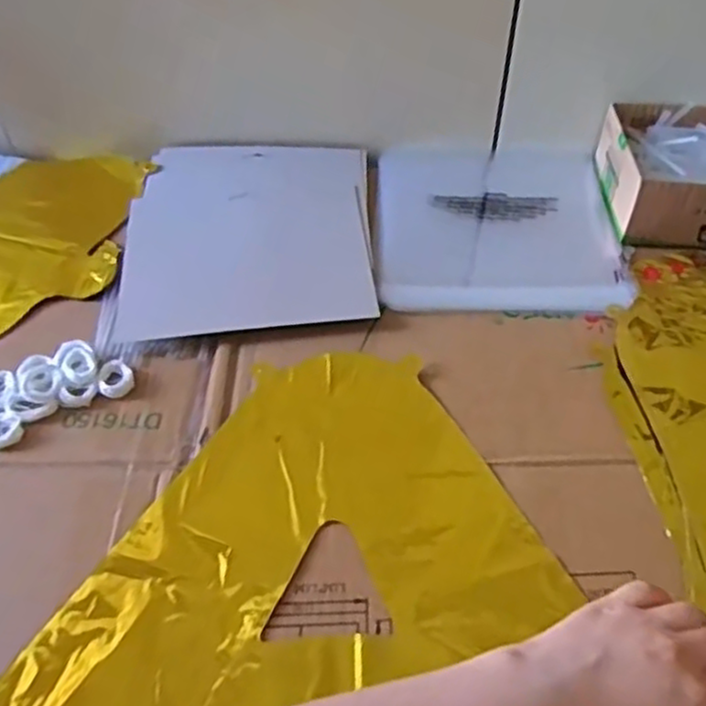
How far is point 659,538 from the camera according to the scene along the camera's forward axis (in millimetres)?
448

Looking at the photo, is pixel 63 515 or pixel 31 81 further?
pixel 31 81

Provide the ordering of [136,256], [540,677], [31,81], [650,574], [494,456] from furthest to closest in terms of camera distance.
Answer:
[31,81] → [136,256] → [494,456] → [650,574] → [540,677]

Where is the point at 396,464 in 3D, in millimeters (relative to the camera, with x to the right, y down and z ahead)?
(32, 73, 485)

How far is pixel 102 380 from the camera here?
0.527 metres

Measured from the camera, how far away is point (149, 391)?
0.532m

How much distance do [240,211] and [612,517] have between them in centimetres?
39.5

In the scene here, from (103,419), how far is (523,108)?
1.512 ft

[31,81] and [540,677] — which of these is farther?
[31,81]

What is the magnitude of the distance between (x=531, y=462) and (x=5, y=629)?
0.327 metres

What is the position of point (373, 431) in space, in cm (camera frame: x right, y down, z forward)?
(1.7, 5.3, 50.1)

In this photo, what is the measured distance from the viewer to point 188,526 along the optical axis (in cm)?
46.3

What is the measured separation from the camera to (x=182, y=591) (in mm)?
442

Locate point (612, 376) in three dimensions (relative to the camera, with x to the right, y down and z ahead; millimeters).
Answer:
(197, 17, 525)

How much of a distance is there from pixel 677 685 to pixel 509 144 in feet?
1.670

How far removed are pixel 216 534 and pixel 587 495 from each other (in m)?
0.239

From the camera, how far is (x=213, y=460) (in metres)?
0.492

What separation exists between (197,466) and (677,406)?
0.340 meters

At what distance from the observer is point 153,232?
620 millimetres

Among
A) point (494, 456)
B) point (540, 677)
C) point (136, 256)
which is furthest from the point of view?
point (136, 256)

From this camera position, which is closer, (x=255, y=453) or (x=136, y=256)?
(x=255, y=453)

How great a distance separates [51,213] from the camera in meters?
0.678

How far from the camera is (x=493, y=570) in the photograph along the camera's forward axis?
1.448 ft
